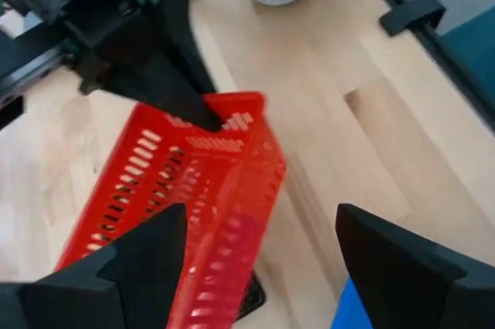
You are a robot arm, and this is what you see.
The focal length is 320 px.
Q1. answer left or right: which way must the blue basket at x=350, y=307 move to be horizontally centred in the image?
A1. left

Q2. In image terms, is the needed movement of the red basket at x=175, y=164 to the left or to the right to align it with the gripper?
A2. right

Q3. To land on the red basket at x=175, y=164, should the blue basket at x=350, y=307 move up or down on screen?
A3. up

